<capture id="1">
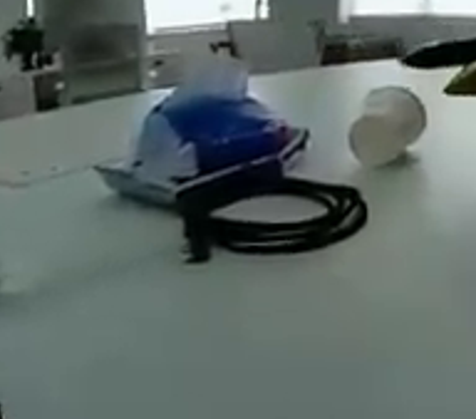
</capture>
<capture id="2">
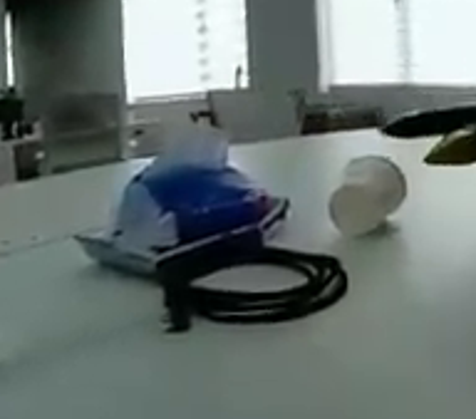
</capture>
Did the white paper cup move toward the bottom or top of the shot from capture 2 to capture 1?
top

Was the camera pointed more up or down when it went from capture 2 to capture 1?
down

